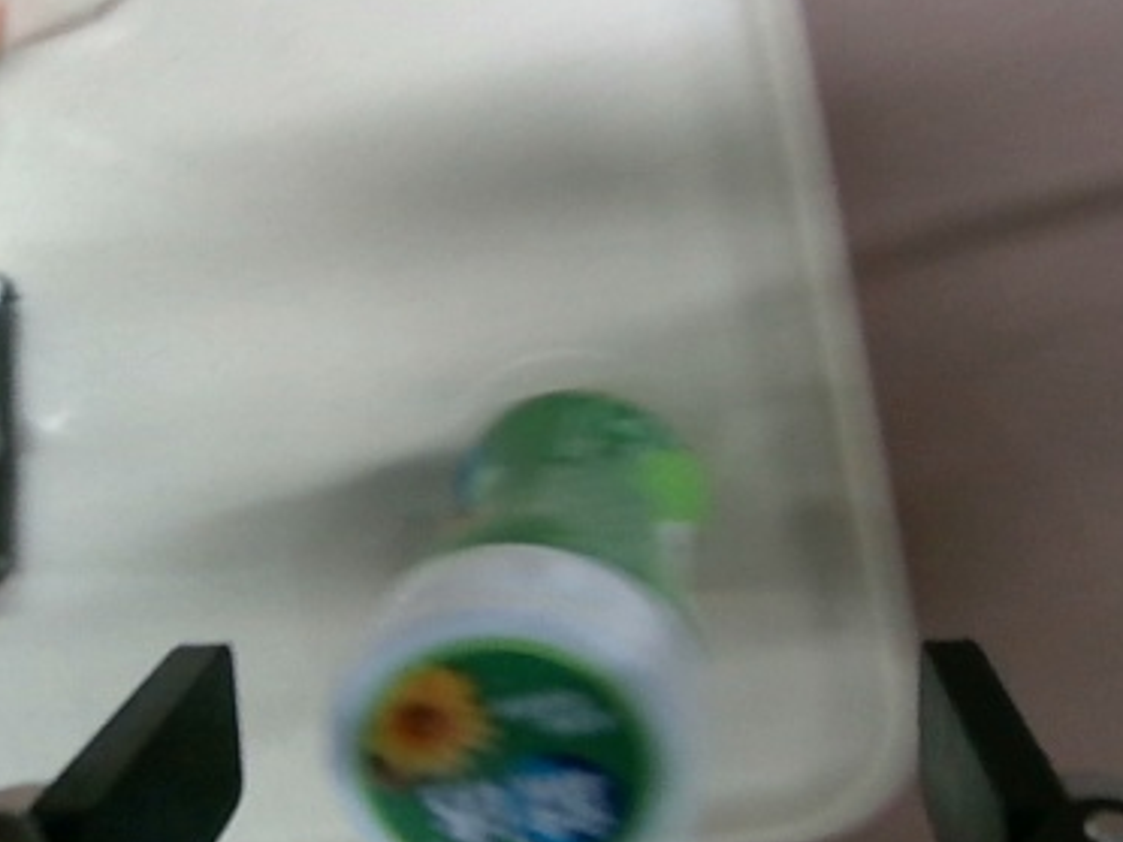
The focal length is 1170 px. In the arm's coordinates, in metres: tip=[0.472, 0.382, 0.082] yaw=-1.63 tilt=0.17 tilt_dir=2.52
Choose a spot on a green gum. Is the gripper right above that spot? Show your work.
Green gum: pixel (520, 716)
Spot straight below the gripper: (602, 605)
Gap right in the picture: about -0.011 m
Gap up in the picture: about -0.014 m
Picture right, in the arm's axes = (cos(yaw), sin(yaw)) = (cos(-1.63), sin(-1.63)) = (-0.059, -0.998)
Picture up, in the arm's axes = (-sin(yaw), cos(yaw)) = (0.998, -0.059)
Move = gap right * picture right + gap up * picture up = -0.011 * (-0.059, -0.998) + (-0.014) * (0.998, -0.059) = (-0.013, 0.012) m
Target = tip + move = (0.472, 0.382) + (-0.013, 0.012) = (0.459, 0.394) m
Distance to move = sqrt((-0.013)^2 + 0.012^2) = 0.018 m
Lined up (within 0.02 m)? 0.018 < 0.02, so yes
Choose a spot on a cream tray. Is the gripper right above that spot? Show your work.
Cream tray: pixel (439, 70)
Spot straight below the gripper: (602, 605)
Gap right in the picture: about -0.040 m
Gap up in the picture: about 0.068 m
Picture right, in the arm's axes = (cos(yaw), sin(yaw)) = (cos(-1.63), sin(-1.63)) = (-0.059, -0.998)
Picture up, in the arm's axes = (-sin(yaw), cos(yaw)) = (0.998, -0.059)
Move = gap right * picture right + gap up * picture up = -0.040 * (-0.059, -0.998) + 0.068 * (0.998, -0.059) = (0.070, 0.036) m
Target = tip + move = (0.472, 0.382) + (0.070, 0.036) = (0.542, 0.418) m
Distance to move = sqrt(0.070^2 + 0.036^2) = 0.079 m
Lined up (within 0.02 m)? 0.079 >= 0.02, so no
